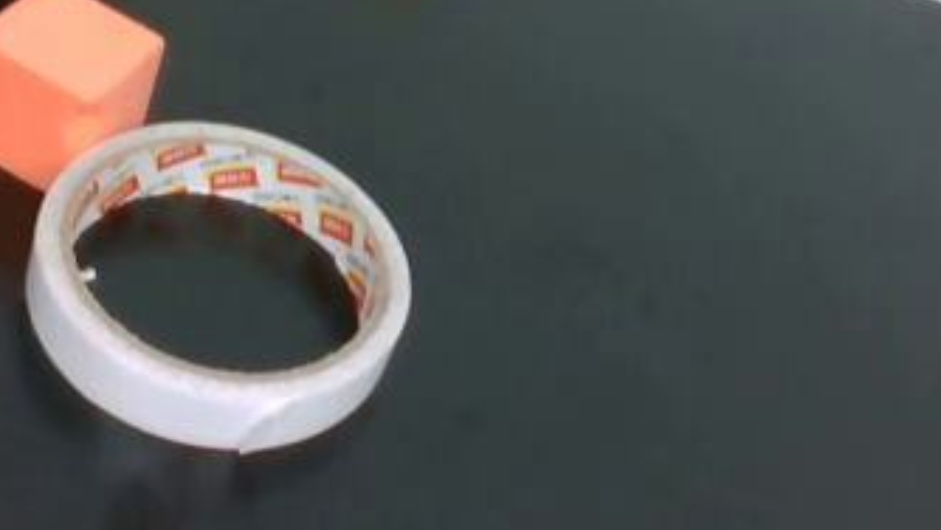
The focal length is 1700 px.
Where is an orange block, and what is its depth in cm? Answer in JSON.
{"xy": [60, 74], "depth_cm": 43.4}
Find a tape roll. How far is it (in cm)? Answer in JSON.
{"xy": [187, 401], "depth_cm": 39.9}
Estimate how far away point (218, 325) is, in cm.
43.7
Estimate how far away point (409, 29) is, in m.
0.558
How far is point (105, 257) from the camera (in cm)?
44.1
